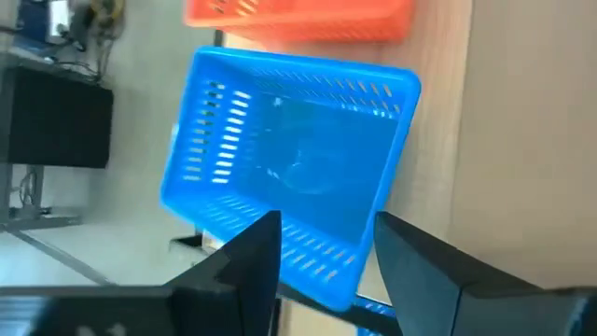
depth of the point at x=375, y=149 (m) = 0.3
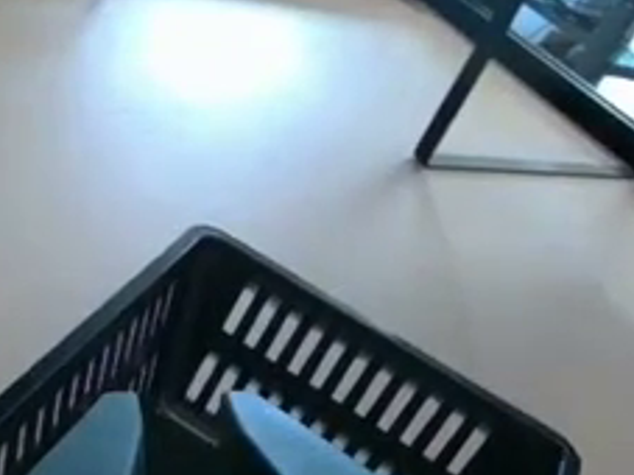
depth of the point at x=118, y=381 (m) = 0.2
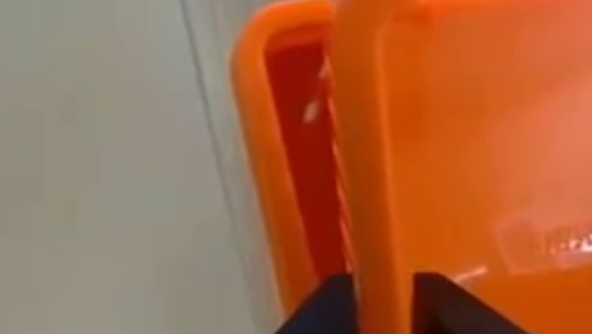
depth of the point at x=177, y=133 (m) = 0.3
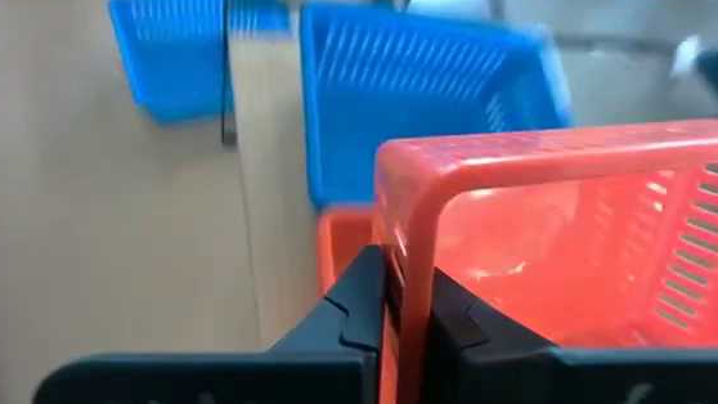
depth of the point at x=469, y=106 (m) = 0.3
